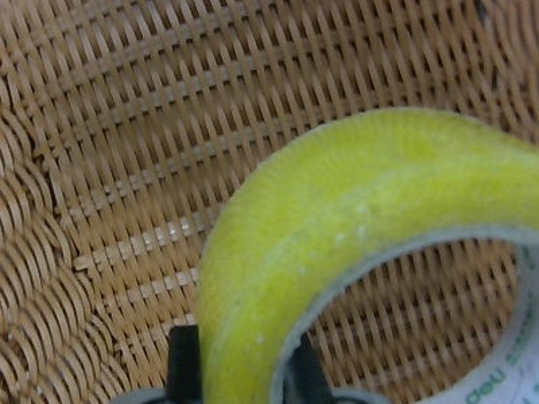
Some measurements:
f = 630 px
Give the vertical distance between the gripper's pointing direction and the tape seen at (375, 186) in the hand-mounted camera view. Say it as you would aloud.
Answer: five centimetres up
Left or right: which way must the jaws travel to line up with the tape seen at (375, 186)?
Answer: right
